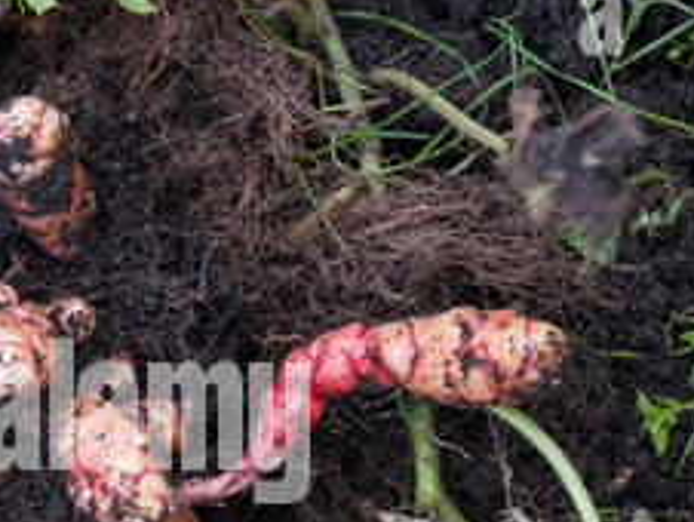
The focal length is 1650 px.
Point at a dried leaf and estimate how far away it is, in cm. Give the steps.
Position in the image: (572, 167)
Edge pixels: (514, 93), (618, 225)
Size in pixels = √((618 - 514)² + (225 - 93)²) = 168 px
Actual size ≈ 4.2 cm
Depth = focal length · actual size / size in pixels = 1650 · 4.2 / 168 = 41.2 cm
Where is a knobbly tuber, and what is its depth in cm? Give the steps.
Position in the image: (397, 366)
Edge pixels: (179, 489), (554, 327)
Size in pixels = √((554 - 179)² + (489 - 327)²) = 408 px
Actual size ≈ 11.0 cm
Depth = focal length · actual size / size in pixels = 1650 · 11.0 / 408 = 44.5 cm
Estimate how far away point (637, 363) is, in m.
0.47
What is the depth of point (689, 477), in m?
0.47
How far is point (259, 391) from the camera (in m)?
0.48
